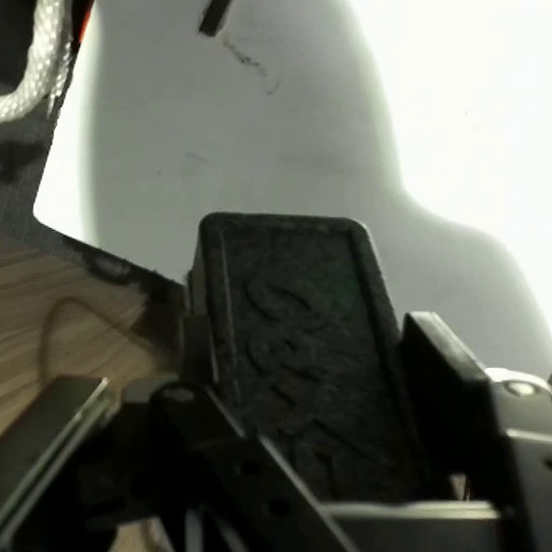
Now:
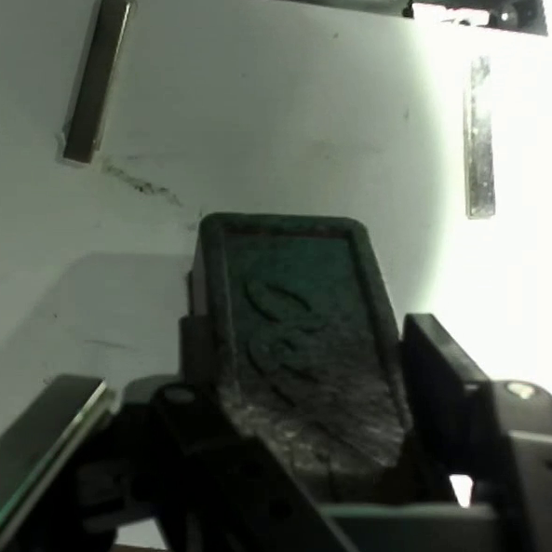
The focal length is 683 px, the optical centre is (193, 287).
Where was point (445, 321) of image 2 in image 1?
[423, 194]
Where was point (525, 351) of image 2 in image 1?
[474, 228]
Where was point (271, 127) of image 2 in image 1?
[339, 33]
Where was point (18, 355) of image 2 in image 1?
[147, 152]
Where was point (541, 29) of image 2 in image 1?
out of view
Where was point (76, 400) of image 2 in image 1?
on the gripper
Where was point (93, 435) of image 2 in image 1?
on the gripper
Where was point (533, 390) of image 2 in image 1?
on the gripper
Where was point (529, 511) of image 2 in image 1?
on the gripper
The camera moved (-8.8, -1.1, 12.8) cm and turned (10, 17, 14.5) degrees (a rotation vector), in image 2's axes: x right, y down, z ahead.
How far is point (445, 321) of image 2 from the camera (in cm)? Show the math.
Same point in image 1: (423, 194)
Lens distortion: small
Corrected for the turn = (423, 194) rotated by (-10, -17, -14.5) degrees = (199, 289)
Disparity in x = 199 − 445 = -246 px
Pixels from centre = 199 − 193 = 6 px
Depth = (focal length × move right − pixels from centre × move ahead) ÷ disparity = (683 × (-8.8) − 6 × 12.8) ÷ (-246) = (-6010.4 − 76.8) ÷ (-246) = -6087.2 ÷ (-246) = 24.7 cm
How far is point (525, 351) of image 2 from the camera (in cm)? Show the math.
Same point in image 1: (474, 228)
Lens distortion: small
Corrected for the turn = (474, 228) rotated by (-10, -17, -14.5) degrees = (251, 308)
Disparity in x = 251 − 525 = -274 px
Pixels from centre = 251 − 193 = 58 px
Depth = (focal length × move right − pixels from centre × move ahead) ÷ disparity = (683 × (-8.8) − 58 × 12.8) ÷ (-274) = (-6010.4 − 742.4) ÷ (-274) = -6752.8 ÷ (-274) = 24.6 cm
